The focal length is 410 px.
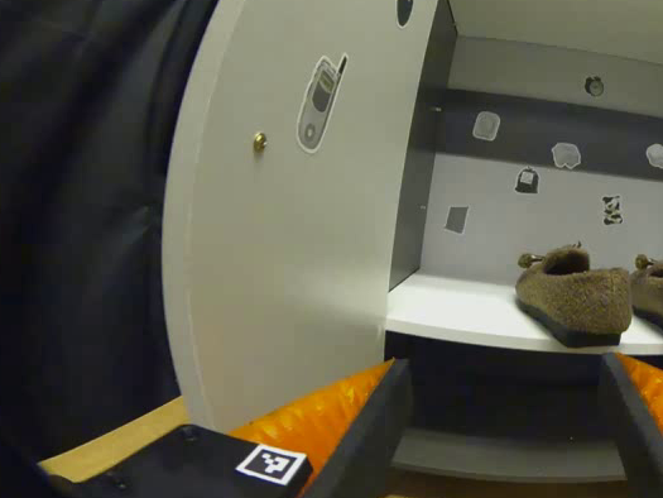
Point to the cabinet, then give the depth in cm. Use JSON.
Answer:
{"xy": [606, 4], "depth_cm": 34.5}

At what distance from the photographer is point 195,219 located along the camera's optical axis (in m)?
0.147

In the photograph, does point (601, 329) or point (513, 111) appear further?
point (513, 111)

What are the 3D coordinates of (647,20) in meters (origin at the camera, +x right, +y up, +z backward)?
(0.407, 0.359, -0.341)

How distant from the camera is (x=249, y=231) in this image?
18.1 centimetres

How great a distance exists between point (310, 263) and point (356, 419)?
0.449 ft

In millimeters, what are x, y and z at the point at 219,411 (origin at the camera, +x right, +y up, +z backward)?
(-59, -83, -169)

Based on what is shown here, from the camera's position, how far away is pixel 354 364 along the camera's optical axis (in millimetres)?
339

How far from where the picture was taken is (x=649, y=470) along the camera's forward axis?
6.4 cm

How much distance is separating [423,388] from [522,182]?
0.415 m

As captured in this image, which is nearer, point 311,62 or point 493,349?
point 311,62

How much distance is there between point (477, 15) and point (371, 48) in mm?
414

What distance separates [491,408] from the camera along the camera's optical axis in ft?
1.725

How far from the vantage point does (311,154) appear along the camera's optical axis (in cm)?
21.7

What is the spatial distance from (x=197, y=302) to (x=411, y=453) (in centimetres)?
40.4

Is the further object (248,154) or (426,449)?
(426,449)

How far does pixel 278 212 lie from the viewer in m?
0.201

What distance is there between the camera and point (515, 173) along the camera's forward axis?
594 millimetres
